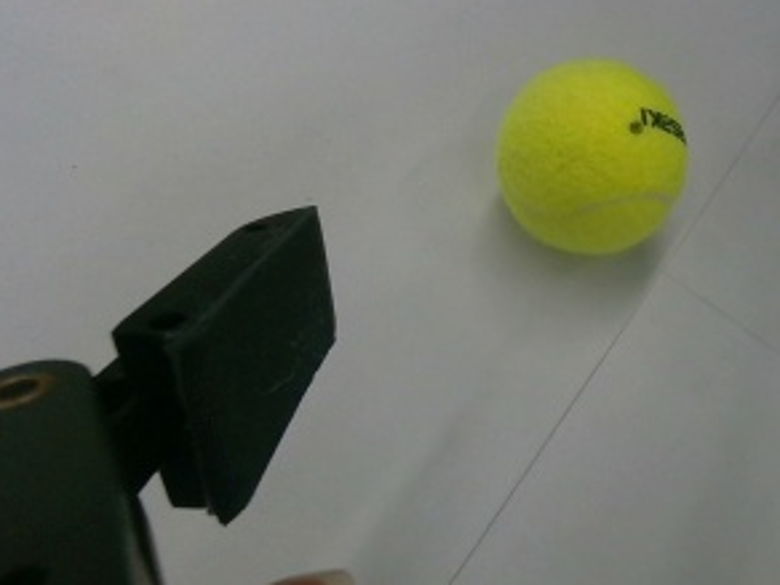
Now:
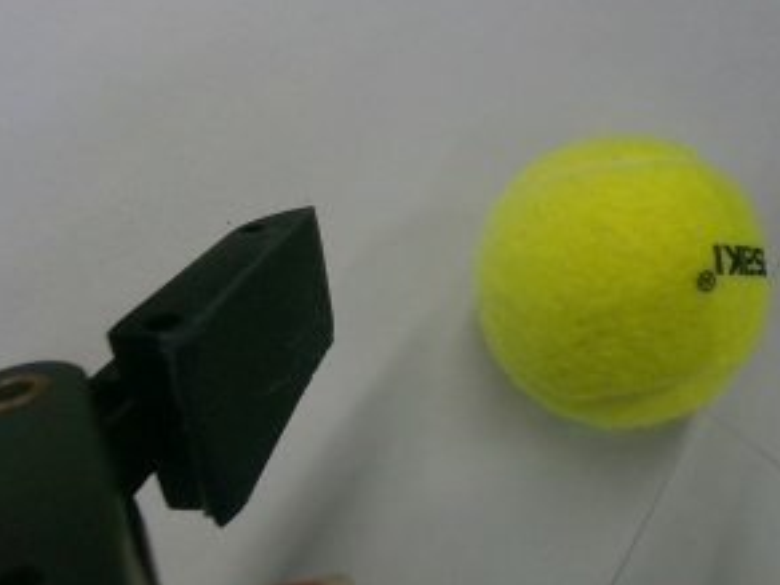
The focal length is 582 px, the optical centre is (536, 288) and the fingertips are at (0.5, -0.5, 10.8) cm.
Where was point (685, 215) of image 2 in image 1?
[623, 90]
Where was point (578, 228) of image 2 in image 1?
[558, 100]
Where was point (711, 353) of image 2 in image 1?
[644, 175]
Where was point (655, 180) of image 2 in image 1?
[606, 73]
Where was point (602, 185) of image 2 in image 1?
[572, 77]
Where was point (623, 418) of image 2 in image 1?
[592, 231]
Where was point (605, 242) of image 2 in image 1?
[574, 105]
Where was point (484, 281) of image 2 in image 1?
[502, 148]
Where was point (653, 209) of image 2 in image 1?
[603, 87]
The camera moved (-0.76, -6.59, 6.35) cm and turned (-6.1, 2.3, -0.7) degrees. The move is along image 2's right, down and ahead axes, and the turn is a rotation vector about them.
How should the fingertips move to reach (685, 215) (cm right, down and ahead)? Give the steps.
In image 1: (623, 90)
Lens distortion: small
With the camera's turn undone = (623, 90) rotated by (6.1, -2.3, 0.7) degrees = (605, 20)
Shift in y = 20 - 215 = -195 px
Pixels from centre = 20 - 288 = -268 px
Depth = (focal length * move down - pixels from centre * move ahead) / shift = (582 * (-6.59) - (-268) * 6.35) / (-195) = (-3835.38 - (-1701.8)) / (-195) = -2133.58 / (-195) = 10.9 cm
Right of the camera = (x - centre x) * depth / focal length = (685 - 536) * 10.9 / 582 = 2.8 cm
Down from the camera = (y - centre y) * depth / focal length = (215 - 288) * 10.9 / 582 = -1.4 cm
From the fingertips = (right, down, depth) - fingertips = (2.8, -1.4, 10.9) - (0.5, -0.5, 10.8) = (2.3, -0.9, 0.1) cm
Would closing now pinch that exact spot? maybe
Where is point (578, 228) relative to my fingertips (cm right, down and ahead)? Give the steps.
In image 1: (558, 100)
Lens distortion: small
With the camera's turn undone = (558, 100) rotated by (6.1, -2.3, 0.7) degrees = (538, 29)
Shift in y = 29 - 228 = -199 px
Pixels from centre = 29 - 288 = -259 px
Depth = (focal length * move down - pixels from centre * move ahead) / shift = (582 * (-6.59) - (-259) * 6.35) / (-199) = (-3835.38 - (-1644.65)) / (-199) = -2190.73 / (-199) = 11.0 cm
Right of the camera = (x - centre x) * depth / focal length = (578 - 536) * 11.0 / 582 = 0.8 cm
Down from the camera = (y - centre y) * depth / focal length = (228 - 288) * 11.0 / 582 = -1.1 cm
From the fingertips = (right, down, depth) - fingertips = (0.8, -1.1, 11.0) - (0.5, -0.5, 10.8) = (0.3, -0.6, 0.2) cm
Would closing now pinch that exact spot? maybe
